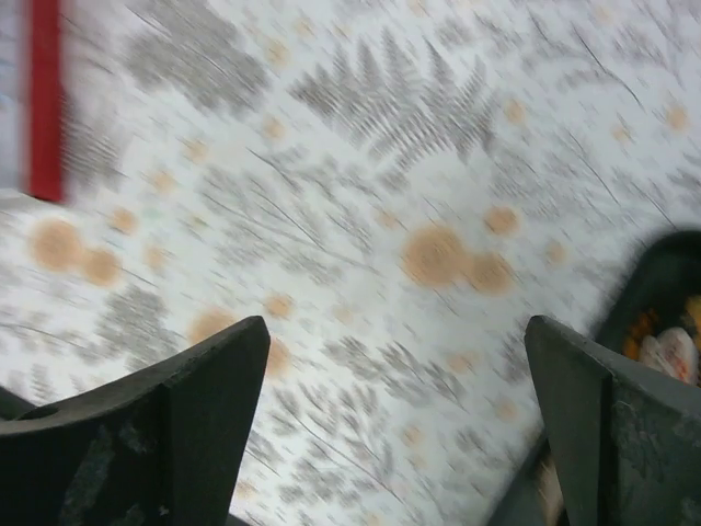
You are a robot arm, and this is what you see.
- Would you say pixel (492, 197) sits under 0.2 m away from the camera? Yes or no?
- no
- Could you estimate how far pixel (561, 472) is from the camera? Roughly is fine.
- ~11 cm
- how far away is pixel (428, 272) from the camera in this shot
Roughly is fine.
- ~34 cm
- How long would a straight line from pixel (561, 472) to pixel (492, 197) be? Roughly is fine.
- ~25 cm
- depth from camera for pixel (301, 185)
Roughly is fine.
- ~36 cm
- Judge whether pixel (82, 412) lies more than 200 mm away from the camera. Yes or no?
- no
